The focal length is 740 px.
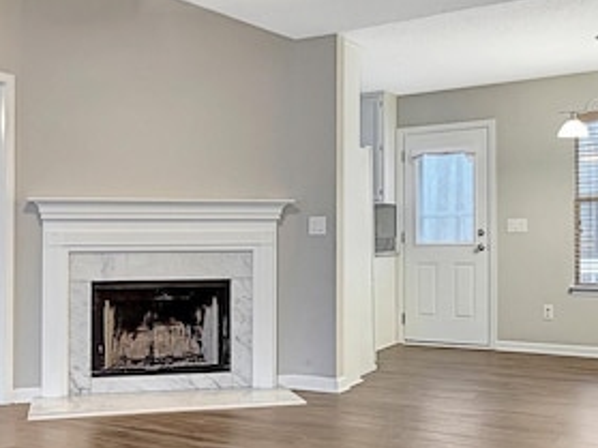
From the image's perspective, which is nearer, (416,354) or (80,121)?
(80,121)

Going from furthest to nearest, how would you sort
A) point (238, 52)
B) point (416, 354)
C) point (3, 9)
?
1. point (416, 354)
2. point (238, 52)
3. point (3, 9)

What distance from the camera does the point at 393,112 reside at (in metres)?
7.83

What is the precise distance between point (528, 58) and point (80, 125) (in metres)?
3.79

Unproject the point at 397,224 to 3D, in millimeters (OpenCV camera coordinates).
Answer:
(991, 12, 7716)

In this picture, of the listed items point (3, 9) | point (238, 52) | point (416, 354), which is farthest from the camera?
point (416, 354)

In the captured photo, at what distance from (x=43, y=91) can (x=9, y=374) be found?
1.82 m

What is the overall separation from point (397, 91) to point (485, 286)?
6.97 ft

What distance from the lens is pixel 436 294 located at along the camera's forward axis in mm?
7649

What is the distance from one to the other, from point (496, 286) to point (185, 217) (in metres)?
3.60

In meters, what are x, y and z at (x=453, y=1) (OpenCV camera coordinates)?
(0.93, -1.36, 4.72)

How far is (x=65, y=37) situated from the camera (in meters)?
4.78

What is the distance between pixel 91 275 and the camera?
4.85 m

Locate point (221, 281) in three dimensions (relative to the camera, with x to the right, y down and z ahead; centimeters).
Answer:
(-56, 42, 523)

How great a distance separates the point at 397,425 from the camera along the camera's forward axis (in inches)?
165

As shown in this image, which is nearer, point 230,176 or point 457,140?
point 230,176

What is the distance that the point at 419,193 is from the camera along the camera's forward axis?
7803 mm

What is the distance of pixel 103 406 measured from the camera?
4.47 metres

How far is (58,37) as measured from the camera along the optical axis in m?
4.75

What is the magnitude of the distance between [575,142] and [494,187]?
82cm

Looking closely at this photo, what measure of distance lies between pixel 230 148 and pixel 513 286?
11.2 feet

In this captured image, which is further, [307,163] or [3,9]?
[307,163]

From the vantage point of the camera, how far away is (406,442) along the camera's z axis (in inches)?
151
